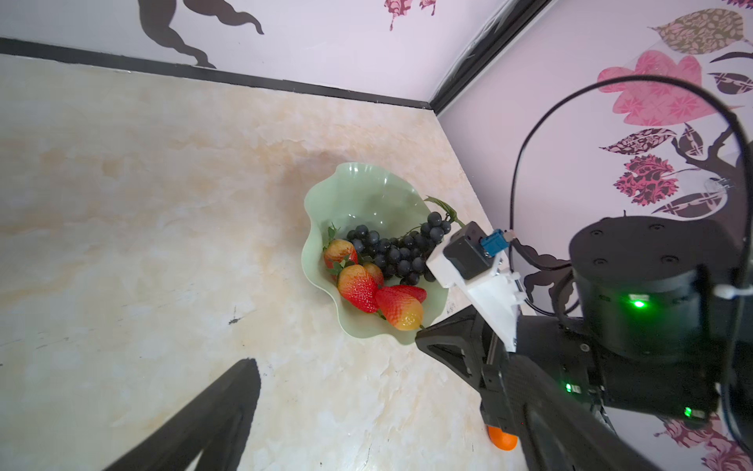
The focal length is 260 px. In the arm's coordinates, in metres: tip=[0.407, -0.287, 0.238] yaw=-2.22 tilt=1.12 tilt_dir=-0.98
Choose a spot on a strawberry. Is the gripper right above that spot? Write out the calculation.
Strawberry: pixel (401, 308)
Spot straight below the gripper: (249, 391)
Error right in the picture: about 0.122 m
Error up in the picture: about 0.071 m
Picture right, in the arm's axes = (cos(yaw), sin(yaw)) = (cos(-2.22), sin(-2.22)) = (-0.605, -0.797)
Picture up, in the arm's axes = (-sin(yaw), cos(yaw)) = (0.797, -0.605)
Move = error right * picture right + error up * picture up = 0.122 * (-0.605, -0.797) + 0.071 * (0.797, -0.605) = (-0.017, -0.140) m
New position = tip + move = (0.407, -0.287) + (-0.017, -0.140) = (0.390, -0.427) m
Distance to move = sqrt((-0.017)^2 + (-0.140)^2) = 0.141 m
Lined up (within 0.02 m)? 0.141 >= 0.02, so no
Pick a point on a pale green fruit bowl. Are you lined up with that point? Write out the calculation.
Pale green fruit bowl: pixel (367, 197)
Spot straight below the gripper: (249, 391)
Error right in the picture: about 0.102 m
Error up in the picture: about 0.233 m
Picture right, in the arm's axes = (cos(yaw), sin(yaw)) = (cos(-2.22), sin(-2.22)) = (-0.605, -0.797)
Picture up, in the arm's axes = (-sin(yaw), cos(yaw)) = (0.797, -0.605)
Move = error right * picture right + error up * picture up = 0.102 * (-0.605, -0.797) + 0.233 * (0.797, -0.605) = (0.124, -0.222) m
New position = tip + move = (0.407, -0.287) + (0.124, -0.222) = (0.531, -0.509) m
Distance to move = sqrt(0.124^2 + (-0.222)^2) = 0.254 m
Lined up (within 0.02 m)? 0.254 >= 0.02, so no
